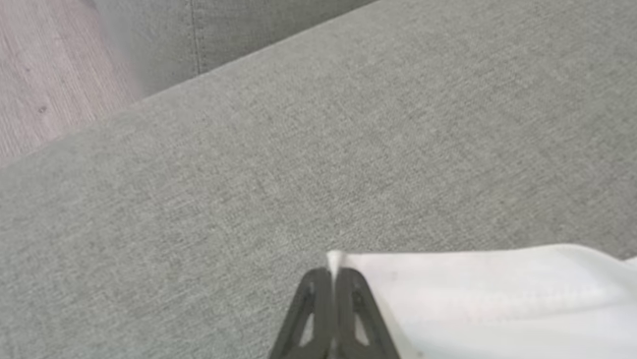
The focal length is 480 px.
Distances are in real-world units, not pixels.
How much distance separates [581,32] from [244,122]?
5.42 inches

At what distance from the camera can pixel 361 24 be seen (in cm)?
21.4

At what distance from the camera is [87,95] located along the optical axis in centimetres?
65.9

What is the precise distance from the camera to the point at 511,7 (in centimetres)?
20.9

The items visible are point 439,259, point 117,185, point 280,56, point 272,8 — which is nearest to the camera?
point 439,259

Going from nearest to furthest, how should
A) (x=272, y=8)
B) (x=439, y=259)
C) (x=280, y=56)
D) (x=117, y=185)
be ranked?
(x=439, y=259) < (x=117, y=185) < (x=280, y=56) < (x=272, y=8)

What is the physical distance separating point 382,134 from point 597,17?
0.11 meters

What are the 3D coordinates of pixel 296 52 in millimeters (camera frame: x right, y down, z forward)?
(-9, -52, 208)

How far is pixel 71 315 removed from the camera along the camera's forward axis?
0.487ft

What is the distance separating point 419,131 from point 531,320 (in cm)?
7.6

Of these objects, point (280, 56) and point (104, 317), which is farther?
point (280, 56)

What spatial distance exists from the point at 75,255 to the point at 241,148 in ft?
0.22

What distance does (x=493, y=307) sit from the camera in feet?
0.44

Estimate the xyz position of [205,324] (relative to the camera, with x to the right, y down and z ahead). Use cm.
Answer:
(-3.4, 4.4, 14.1)

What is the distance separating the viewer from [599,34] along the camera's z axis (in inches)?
7.59

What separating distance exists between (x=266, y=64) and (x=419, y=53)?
0.06m

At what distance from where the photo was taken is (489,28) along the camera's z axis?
0.667 feet

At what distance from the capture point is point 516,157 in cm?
16.3

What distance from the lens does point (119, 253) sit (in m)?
0.16

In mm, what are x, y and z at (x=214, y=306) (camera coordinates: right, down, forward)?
(-32, 39, 144)

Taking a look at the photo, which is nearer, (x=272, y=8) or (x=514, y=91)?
(x=514, y=91)
